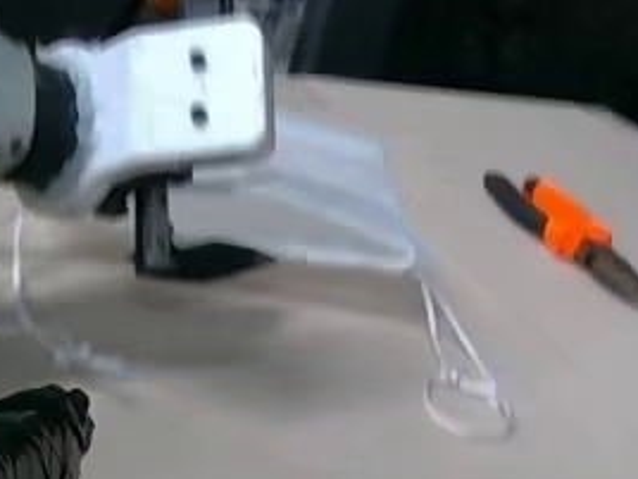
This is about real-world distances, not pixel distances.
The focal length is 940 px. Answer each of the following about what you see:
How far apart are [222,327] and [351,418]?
73mm

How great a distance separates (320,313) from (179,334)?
0.077 metres

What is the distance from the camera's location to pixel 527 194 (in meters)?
0.643

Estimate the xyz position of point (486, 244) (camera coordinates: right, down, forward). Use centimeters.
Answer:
(10.2, 0.4, 57.4)

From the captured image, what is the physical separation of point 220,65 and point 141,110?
0.108 feet

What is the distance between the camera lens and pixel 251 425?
1.175 feet

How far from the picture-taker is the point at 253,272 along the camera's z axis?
1.521 ft

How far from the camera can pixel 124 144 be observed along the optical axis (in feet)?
1.133

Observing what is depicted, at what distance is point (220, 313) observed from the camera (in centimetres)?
42.3

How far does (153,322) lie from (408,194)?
0.843ft

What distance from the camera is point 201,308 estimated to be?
0.421 m

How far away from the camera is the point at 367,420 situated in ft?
1.247

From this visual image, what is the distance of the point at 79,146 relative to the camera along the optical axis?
34.9 centimetres

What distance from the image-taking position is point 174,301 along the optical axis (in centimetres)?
42.1

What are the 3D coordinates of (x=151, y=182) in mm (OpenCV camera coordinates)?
(-64, -21, 361)

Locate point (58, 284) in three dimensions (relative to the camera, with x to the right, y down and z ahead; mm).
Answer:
(-114, 20, 408)

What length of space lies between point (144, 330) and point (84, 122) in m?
0.094

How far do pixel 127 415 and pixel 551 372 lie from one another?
21.5cm
